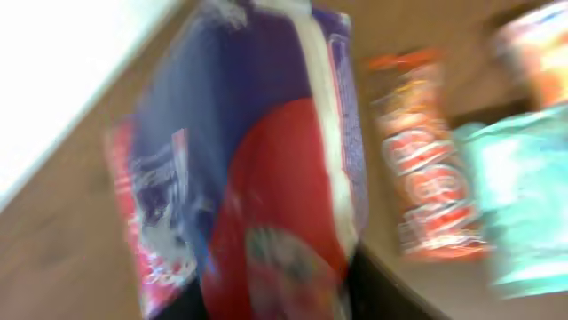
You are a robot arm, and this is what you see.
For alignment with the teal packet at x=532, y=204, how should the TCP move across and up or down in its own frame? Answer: 18.5 centimeters to the right and 4.7 centimeters down
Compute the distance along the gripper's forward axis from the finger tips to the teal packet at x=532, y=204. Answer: 10.7 centimeters
